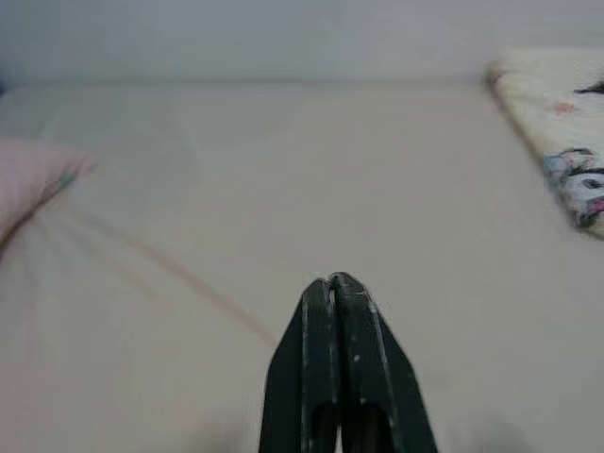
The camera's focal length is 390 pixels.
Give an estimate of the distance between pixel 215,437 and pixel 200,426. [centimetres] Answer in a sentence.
As the crow flies, pixel 215,437 to pixel 200,426 is 2 centimetres.
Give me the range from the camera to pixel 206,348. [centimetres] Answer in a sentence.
The camera sees pixel 206,348 at a depth of 49 centimetres.
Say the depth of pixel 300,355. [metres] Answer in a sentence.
Pixel 300,355 sits 0.08 metres from the camera.
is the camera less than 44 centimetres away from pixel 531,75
nope
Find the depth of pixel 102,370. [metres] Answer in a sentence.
The z-distance from the camera to pixel 102,370 is 0.48 metres.
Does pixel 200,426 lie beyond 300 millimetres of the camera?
yep
